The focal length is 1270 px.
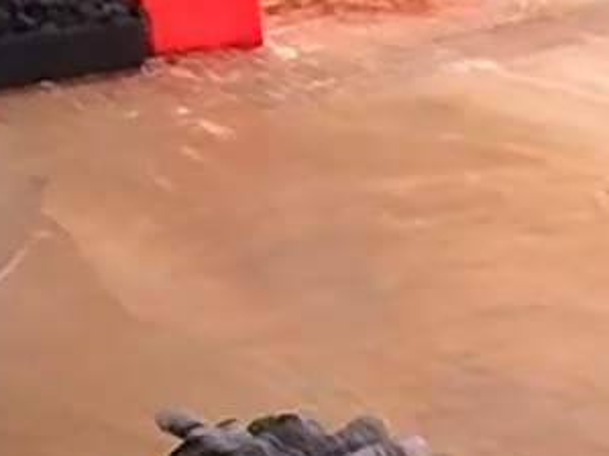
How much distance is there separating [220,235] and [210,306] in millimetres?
133

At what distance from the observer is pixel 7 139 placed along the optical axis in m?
1.36

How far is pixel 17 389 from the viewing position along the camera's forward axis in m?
0.83

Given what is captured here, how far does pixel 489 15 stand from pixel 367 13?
16.1 cm

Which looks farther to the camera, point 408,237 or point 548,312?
point 408,237

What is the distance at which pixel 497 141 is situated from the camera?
3.938 ft

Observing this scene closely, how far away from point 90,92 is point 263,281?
0.59m

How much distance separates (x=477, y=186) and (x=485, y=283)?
195 millimetres

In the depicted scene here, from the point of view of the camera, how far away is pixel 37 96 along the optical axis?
1460 mm

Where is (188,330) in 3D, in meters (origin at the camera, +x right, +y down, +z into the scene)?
(-0.078, 0.070, 0.859)

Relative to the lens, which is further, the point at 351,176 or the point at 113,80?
the point at 113,80

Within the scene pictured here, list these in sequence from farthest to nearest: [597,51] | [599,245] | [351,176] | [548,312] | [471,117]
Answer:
[597,51], [471,117], [351,176], [599,245], [548,312]

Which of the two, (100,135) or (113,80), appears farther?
(113,80)

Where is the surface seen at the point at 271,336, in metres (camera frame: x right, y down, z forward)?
(-0.022, 0.073, 0.843)

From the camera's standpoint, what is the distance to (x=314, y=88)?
4.599 ft

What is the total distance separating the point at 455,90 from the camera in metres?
1.34

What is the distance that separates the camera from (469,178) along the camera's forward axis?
113.3cm

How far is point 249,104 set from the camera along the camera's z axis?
4.442 ft

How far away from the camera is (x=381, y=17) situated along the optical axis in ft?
5.44

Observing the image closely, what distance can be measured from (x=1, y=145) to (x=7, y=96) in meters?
0.15

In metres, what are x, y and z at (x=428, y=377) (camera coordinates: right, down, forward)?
(0.077, 0.093, 0.779)

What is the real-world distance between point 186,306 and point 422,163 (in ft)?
1.13

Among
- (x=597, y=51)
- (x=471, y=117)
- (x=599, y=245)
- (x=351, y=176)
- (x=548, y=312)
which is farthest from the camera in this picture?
(x=597, y=51)
